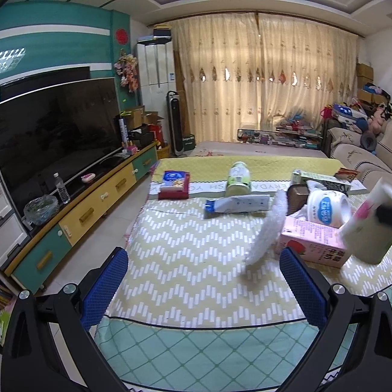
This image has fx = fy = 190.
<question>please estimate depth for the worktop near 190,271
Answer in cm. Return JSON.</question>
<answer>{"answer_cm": 25.4}</answer>
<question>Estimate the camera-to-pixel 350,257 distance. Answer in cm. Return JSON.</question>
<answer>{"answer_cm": 22.2}</answer>
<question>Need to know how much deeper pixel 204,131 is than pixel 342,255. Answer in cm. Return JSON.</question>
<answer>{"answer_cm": 274.9}</answer>
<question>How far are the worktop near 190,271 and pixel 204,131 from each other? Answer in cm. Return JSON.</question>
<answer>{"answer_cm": 294.3}</answer>
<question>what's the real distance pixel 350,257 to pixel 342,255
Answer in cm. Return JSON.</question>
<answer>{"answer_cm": 6.0}</answer>
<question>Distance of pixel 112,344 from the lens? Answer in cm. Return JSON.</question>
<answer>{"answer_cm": 15.5}</answer>
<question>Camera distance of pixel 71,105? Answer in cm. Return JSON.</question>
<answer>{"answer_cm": 122.2}</answer>
